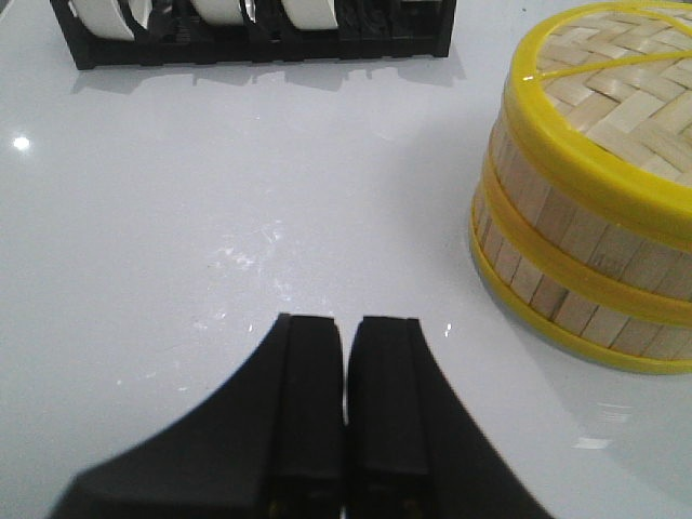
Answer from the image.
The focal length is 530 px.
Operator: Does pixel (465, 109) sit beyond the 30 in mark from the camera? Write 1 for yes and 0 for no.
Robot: 0
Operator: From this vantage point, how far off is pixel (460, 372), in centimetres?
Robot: about 34.2 cm
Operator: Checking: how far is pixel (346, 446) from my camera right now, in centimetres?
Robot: about 8.0 cm
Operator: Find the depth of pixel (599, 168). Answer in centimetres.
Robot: about 26.4 cm
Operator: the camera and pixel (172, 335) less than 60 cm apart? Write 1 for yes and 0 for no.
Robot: 1
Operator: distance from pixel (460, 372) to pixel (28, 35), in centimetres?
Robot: about 61.5 cm
